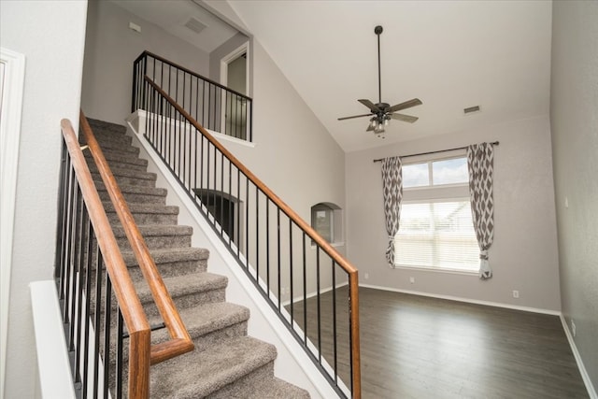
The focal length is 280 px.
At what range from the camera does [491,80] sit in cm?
434

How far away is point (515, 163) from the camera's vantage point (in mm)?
4898

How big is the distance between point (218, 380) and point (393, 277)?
17.3ft

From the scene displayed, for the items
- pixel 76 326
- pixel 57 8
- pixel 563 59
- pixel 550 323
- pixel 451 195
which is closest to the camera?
pixel 76 326

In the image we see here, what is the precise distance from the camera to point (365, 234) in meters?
6.59

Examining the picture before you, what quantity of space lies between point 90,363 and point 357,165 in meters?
6.24

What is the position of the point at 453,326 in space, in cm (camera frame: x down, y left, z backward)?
(180, -219, -398)

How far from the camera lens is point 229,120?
6.18 meters

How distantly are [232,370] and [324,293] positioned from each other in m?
4.54

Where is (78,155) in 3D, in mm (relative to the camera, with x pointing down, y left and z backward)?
(-218, 1094, -1396)

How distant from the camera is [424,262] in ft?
18.9

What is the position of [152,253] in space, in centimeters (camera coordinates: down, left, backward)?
(41, 112, -214)

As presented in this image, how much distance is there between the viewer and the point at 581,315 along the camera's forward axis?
254cm

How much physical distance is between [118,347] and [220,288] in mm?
1412

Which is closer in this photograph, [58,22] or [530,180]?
[58,22]

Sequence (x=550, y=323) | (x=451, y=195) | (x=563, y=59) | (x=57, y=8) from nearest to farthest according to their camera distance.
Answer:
(x=57, y=8), (x=563, y=59), (x=550, y=323), (x=451, y=195)

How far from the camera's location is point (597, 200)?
169 centimetres

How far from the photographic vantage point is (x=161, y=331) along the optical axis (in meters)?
1.76

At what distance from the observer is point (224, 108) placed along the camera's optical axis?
5695 mm

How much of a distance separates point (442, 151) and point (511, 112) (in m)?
1.24

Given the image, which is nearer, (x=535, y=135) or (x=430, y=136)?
(x=535, y=135)

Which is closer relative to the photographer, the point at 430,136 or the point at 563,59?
the point at 563,59

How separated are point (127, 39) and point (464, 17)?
5.44 meters
